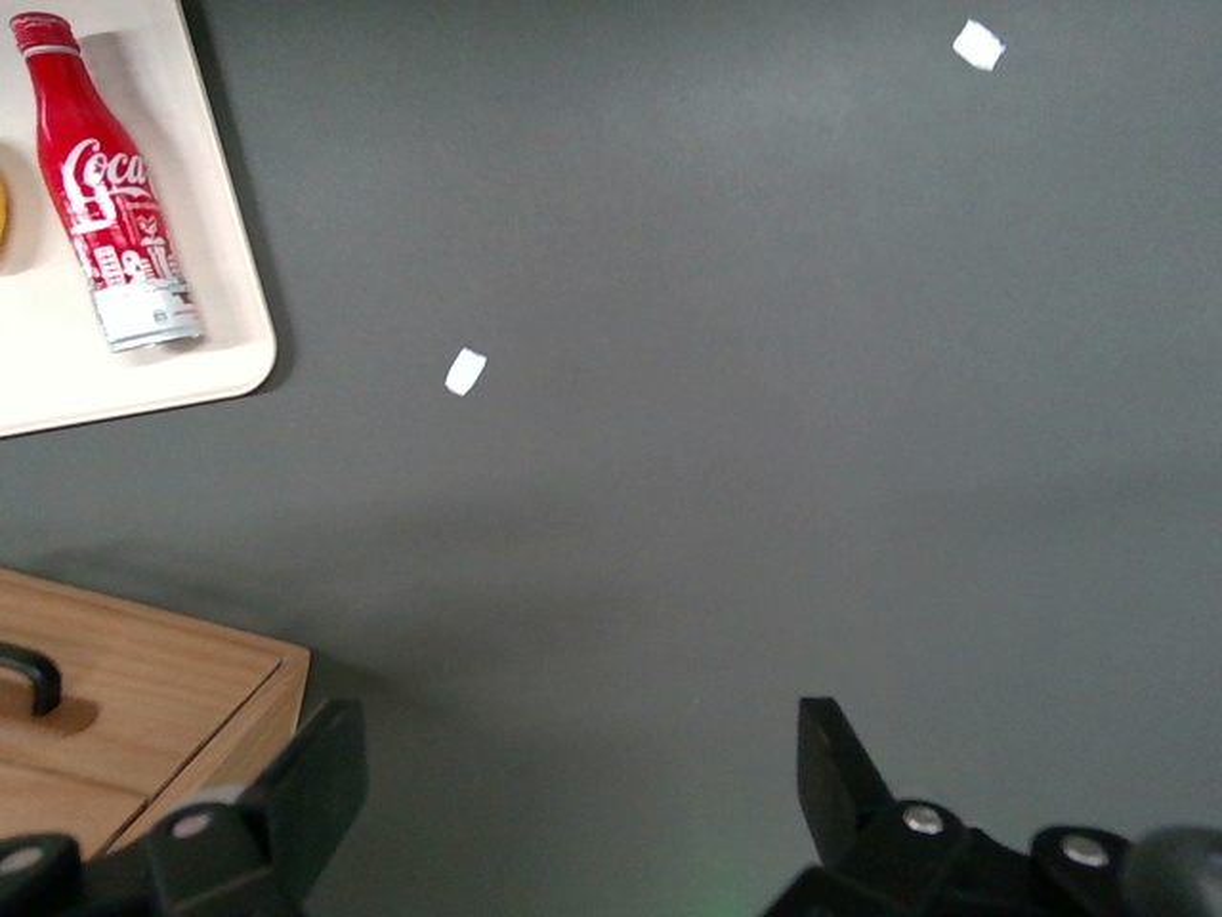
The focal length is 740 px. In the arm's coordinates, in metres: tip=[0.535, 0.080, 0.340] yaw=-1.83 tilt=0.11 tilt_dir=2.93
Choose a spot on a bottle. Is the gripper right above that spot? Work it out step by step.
Bottle: at (111, 182)
Spot straight below the gripper: (604, 419)
Offset right in the image ~ -0.283 m
Offset up in the image ~ 0.153 m
Image right, in the arm's axes = (cos(yaw), sin(yaw)) = (cos(-1.83), sin(-1.83)) = (-0.256, -0.967)
Image up, in the arm's axes = (-sin(yaw), cos(yaw)) = (0.967, -0.256)
Move = offset right * image right + offset up * image up = -0.283 * (-0.256, -0.967) + 0.153 * (0.967, -0.256) = (0.220, 0.234) m
Target = tip + move = (0.535, 0.080) + (0.220, 0.234) = (0.755, 0.314) m
Distance to move = sqrt(0.220**2 + 0.234**2) = 0.321 m
Lined up (within 0.02 m)? 0.321 >= 0.02, so no
